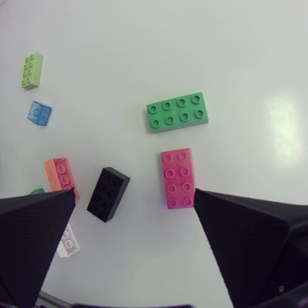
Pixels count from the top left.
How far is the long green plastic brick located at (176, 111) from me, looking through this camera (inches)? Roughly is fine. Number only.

8

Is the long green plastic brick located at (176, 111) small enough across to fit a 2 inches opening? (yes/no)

yes

